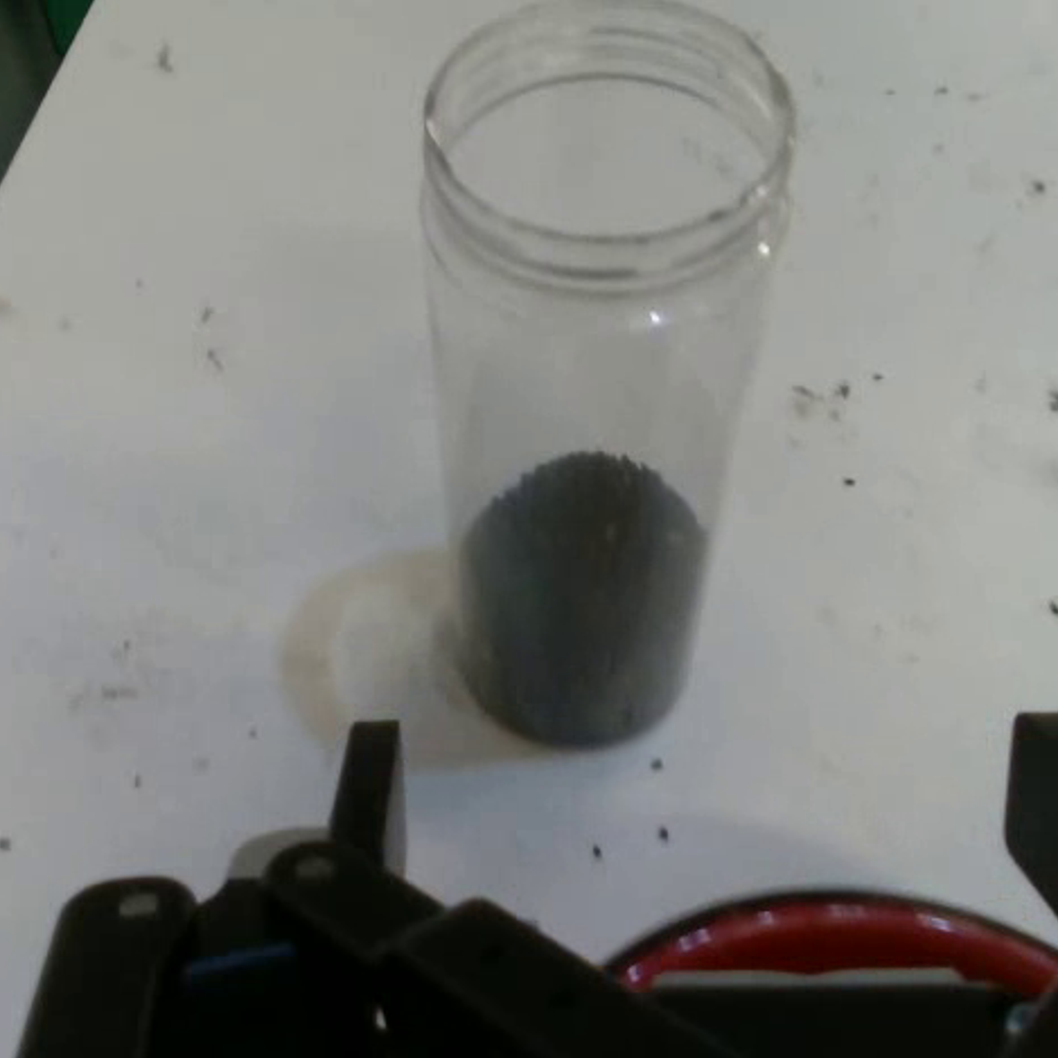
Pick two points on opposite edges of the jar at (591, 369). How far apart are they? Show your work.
True size ≈ 5.8 cm
Endpoints: (436, 365), (747, 373)
Size in pixels = √((747 - 436)² + (373 - 365)²) = 311 px
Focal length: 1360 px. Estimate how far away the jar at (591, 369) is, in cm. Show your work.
Depth = focal length · true size / size in pixels = 1360 · 5.8 / 311 = 25.4 cm
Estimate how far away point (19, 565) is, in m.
0.40
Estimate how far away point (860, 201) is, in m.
0.46
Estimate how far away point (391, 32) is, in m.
0.53
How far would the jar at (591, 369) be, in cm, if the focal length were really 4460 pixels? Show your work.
Depth = focal length · true size / size in pixels = 4460 · 5.8 / 311 = 83.2 cm
